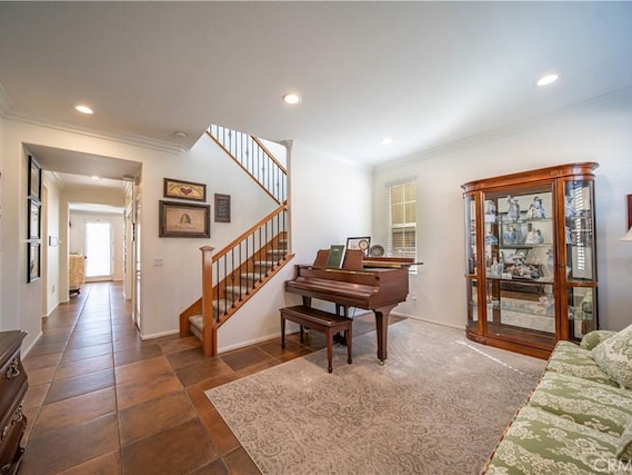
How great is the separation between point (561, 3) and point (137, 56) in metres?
2.90

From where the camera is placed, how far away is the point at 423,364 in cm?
275

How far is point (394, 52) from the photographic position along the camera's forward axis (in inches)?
80.3

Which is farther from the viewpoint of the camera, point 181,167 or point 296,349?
point 181,167

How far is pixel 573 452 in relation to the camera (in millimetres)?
1029

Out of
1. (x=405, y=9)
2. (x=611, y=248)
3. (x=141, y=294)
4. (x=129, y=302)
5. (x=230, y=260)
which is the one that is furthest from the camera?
(x=129, y=302)

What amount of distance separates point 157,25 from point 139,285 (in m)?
3.33

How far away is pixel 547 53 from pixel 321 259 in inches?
113

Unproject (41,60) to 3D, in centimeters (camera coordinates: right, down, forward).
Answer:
(-209, -134, 201)

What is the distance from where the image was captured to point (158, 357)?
9.59 feet

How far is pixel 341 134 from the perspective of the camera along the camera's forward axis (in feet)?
11.7

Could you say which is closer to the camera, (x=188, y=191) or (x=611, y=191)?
(x=611, y=191)

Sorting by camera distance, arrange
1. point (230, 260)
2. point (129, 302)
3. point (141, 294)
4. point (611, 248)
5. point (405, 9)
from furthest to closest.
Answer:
1. point (129, 302)
2. point (230, 260)
3. point (141, 294)
4. point (611, 248)
5. point (405, 9)

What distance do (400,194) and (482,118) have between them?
1723mm

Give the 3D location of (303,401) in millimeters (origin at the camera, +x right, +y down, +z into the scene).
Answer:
(-98, 1293, 2106)

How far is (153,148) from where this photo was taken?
360cm

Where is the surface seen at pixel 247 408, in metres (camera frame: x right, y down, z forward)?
(-0.52, 1.30, 2.01)

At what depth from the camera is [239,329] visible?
3.21 meters

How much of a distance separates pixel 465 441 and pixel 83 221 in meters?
11.2

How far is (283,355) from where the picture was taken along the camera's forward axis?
2974mm

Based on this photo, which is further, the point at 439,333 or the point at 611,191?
the point at 439,333

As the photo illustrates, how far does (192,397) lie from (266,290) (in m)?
1.48

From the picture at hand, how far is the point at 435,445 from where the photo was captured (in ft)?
5.39
